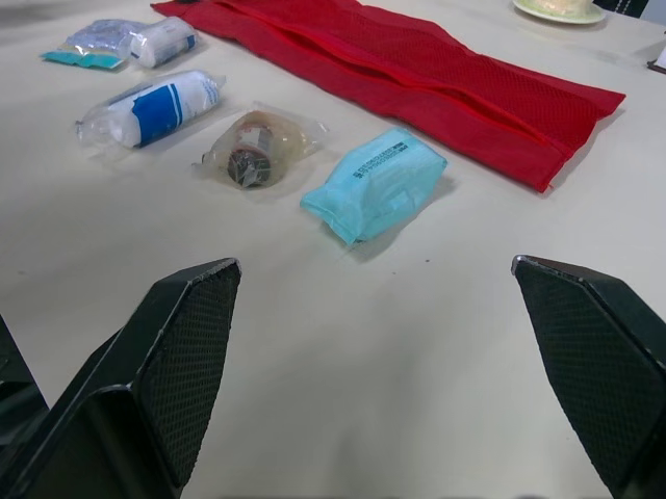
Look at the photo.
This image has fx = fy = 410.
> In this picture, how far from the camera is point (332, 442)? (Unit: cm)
about 14.5 cm
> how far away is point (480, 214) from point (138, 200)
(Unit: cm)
about 20.5 cm
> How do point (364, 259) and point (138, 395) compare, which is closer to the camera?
point (138, 395)
